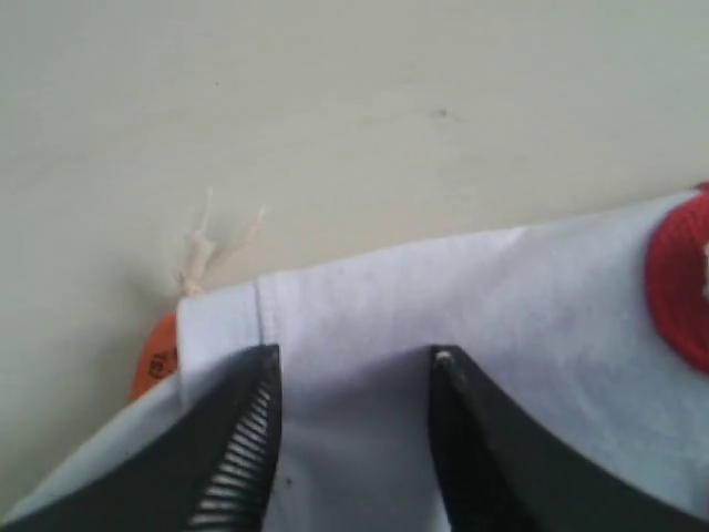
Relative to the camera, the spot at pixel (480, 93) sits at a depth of 14.3 cm.
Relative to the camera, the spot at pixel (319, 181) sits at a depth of 14.1 cm.
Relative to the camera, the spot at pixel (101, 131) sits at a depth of 15.0 cm.
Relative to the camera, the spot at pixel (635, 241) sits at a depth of 12.4 cm.
